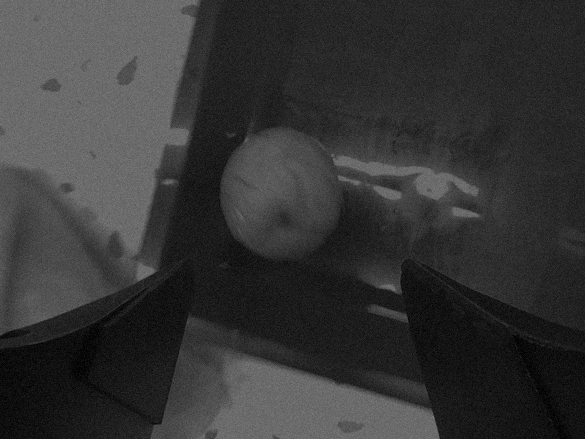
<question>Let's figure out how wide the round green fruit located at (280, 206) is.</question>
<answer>Something like 0.064 m.</answer>
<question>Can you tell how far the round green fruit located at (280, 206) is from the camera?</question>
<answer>It's about 0.180 m away.</answer>
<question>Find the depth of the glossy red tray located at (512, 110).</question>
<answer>Around 0.224 m.</answer>
